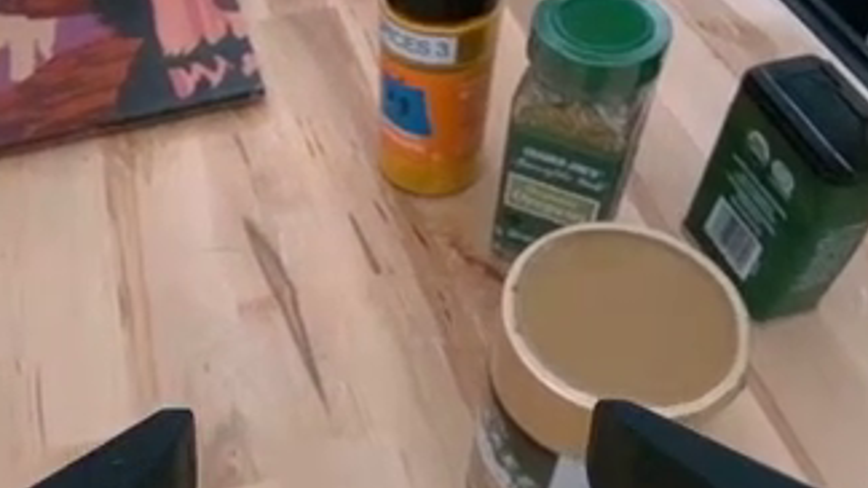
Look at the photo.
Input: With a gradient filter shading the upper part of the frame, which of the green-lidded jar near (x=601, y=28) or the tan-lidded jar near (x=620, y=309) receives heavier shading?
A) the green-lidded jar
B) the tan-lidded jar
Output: A
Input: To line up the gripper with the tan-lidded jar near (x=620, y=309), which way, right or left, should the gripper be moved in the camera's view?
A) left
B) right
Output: B
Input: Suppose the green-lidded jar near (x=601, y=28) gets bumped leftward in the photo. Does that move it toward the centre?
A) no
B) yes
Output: B
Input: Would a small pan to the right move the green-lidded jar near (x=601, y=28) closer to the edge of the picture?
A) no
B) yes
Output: A
